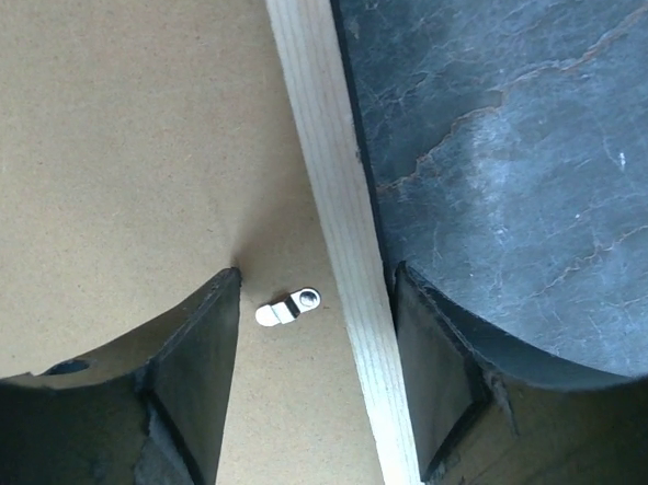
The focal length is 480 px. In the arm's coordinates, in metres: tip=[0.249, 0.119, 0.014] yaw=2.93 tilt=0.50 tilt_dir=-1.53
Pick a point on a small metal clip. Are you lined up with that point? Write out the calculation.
Small metal clip: pixel (274, 314)
Going straight down, the gripper lands at: (317, 274)
Gap right in the picture ≈ -0.015 m
Gap up in the picture ≈ -0.016 m
Picture right, in the arm's axes = (cos(yaw), sin(yaw)) = (cos(2.93), sin(2.93)) = (-0.978, 0.210)
Picture up, in the arm's axes = (-sin(yaw), cos(yaw)) = (-0.210, -0.978)
Move = gap right × picture right + gap up × picture up = -0.015 × (-0.978, 0.210) + (-0.016) × (-0.210, -0.978) = (0.018, 0.012) m
Target = tip + move = (0.249, 0.119) + (0.018, 0.012) = (0.267, 0.131) m
Length of the move = √(0.018² + 0.012²) = 0.022 m
Lined up (within 0.02 m)? 0.022 ≥ 0.02, so no
